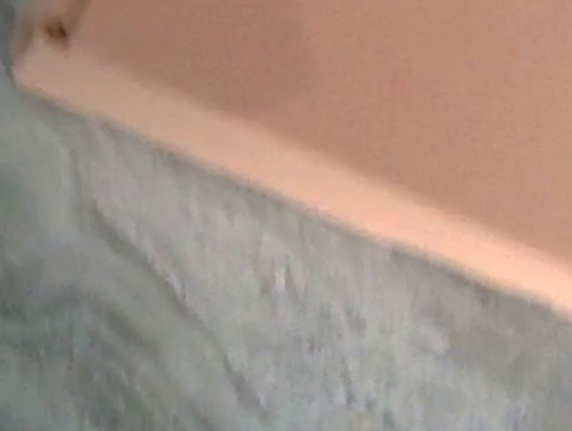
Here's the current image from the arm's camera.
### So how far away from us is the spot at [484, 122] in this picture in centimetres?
Roughly 16.0 cm

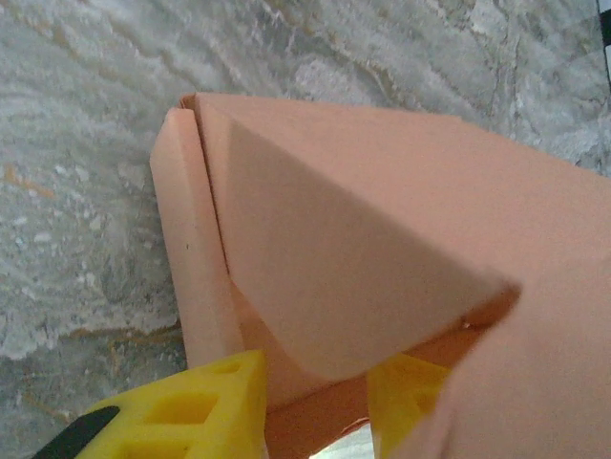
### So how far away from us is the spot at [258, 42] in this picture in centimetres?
Roughly 16.8 cm

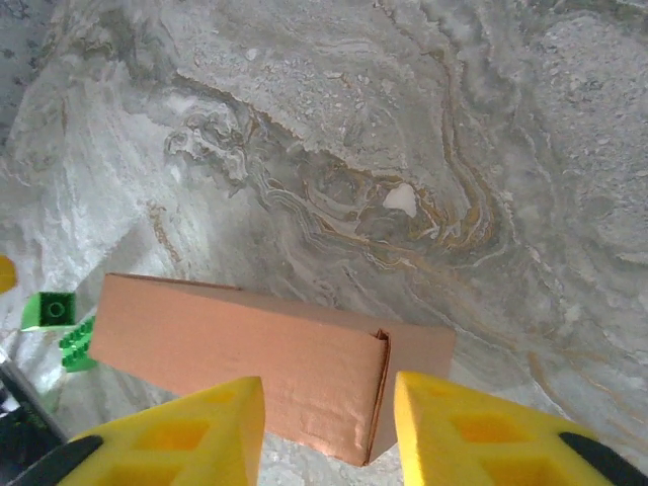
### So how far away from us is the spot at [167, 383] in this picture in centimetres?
Roughly 16.3 cm

